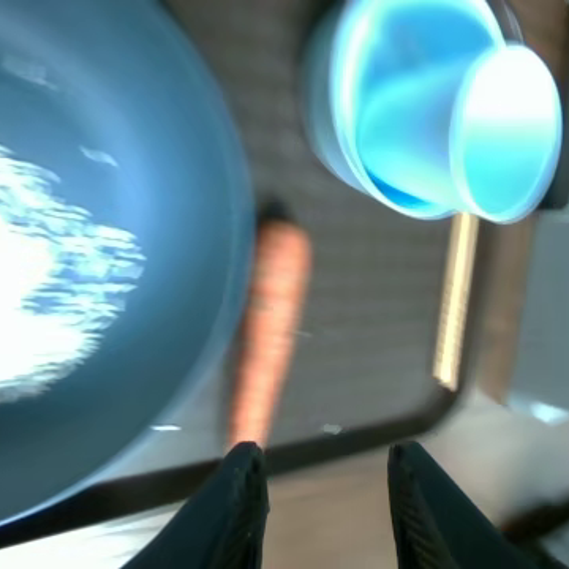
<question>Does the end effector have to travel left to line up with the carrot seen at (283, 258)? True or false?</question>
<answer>true</answer>
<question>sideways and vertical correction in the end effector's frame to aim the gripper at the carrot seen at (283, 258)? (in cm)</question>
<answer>left 2.1, down 2.6</answer>
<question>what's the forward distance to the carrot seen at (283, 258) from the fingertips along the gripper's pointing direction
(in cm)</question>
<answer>16.0</answer>
